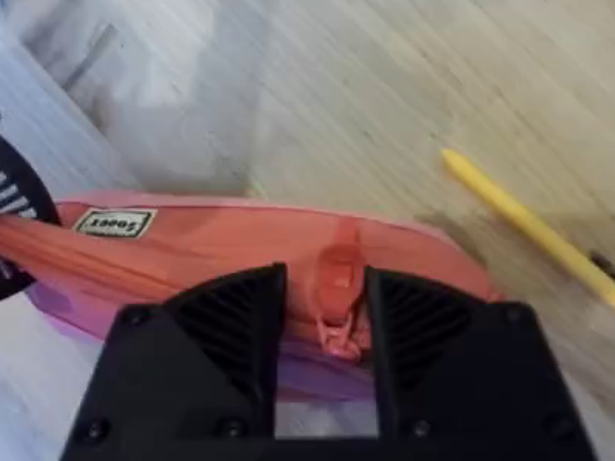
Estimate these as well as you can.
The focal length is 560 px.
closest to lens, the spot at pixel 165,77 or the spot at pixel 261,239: spot at pixel 261,239
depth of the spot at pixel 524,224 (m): 0.257
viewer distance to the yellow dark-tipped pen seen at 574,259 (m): 0.251
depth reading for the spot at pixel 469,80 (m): 0.270
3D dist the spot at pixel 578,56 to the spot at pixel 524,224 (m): 0.083
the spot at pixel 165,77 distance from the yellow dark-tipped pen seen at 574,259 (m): 0.225
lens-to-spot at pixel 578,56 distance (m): 0.259
